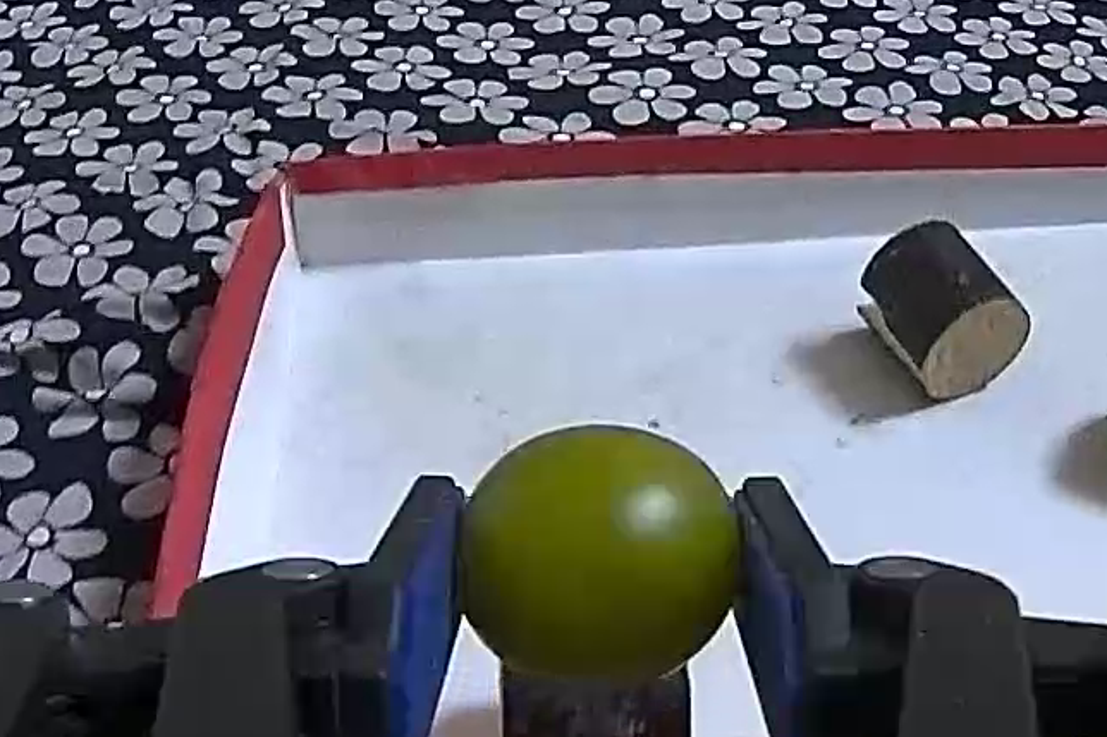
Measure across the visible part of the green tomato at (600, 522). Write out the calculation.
Actual span ≈ 2.9 cm
Edge pixels: (600, 425), (600, 681)
Span in the image = 681 − 425 = 256 px
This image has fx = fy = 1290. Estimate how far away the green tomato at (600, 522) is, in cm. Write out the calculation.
Distance = focal length × actual span ÷ span in the image = 1290 × 2.9 ÷ 256 = 14.6 cm
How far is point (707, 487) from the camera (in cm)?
14.2
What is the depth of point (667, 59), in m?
0.508
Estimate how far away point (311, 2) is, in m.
0.551
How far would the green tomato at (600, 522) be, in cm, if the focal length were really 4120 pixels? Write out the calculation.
Distance = focal length × actual span ÷ span in the image = 4120 × 2.9 ÷ 256 = 46.7 cm
